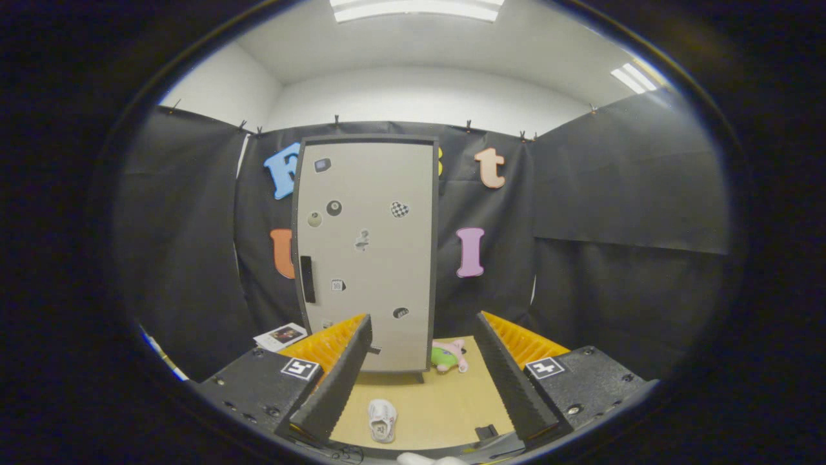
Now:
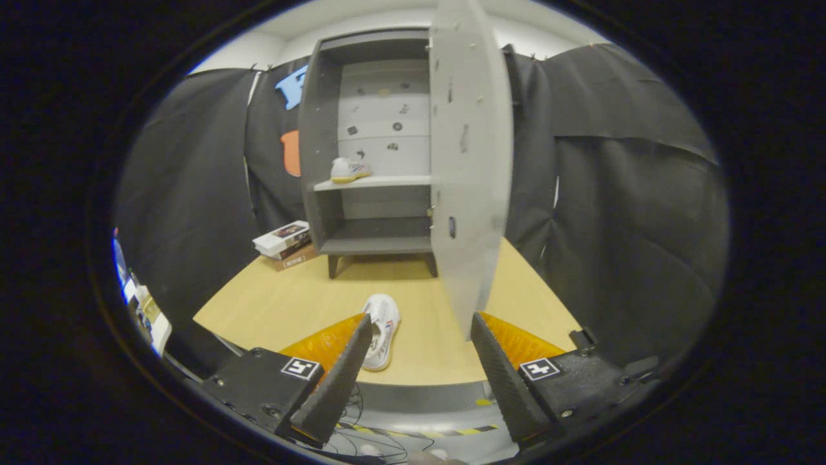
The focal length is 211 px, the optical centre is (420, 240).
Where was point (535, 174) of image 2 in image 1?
[513, 275]
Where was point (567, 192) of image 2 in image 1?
[543, 290]
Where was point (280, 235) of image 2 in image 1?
[279, 338]
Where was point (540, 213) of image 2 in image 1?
[517, 310]
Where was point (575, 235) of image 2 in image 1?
[549, 326]
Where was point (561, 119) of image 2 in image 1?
[542, 217]
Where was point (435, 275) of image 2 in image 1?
[422, 382]
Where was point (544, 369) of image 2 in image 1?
on the gripper
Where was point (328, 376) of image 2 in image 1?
on the gripper
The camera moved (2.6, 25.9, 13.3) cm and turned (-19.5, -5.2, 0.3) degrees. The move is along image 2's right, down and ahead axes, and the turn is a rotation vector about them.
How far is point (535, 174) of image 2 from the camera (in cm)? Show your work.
Match in image 1: (513, 275)
Lens distortion: too large to triangulate
Estimated depth ≈ 98.1 cm
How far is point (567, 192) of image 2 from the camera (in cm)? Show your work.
Match in image 1: (543, 290)
Lens distortion: too large to triangulate
Estimated depth ≈ 91.2 cm
